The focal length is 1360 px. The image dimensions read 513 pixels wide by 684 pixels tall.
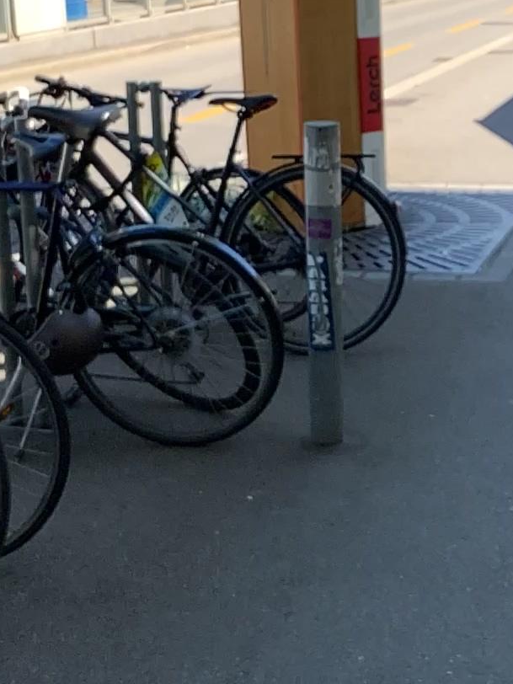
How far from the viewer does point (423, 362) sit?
15.6 ft

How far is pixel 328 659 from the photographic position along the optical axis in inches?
112

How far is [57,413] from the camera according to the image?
3.27 m

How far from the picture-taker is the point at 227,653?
9.54 feet

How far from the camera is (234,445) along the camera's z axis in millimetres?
4092

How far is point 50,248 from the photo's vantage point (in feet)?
12.9

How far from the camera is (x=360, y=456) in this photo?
155 inches

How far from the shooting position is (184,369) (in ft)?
13.2
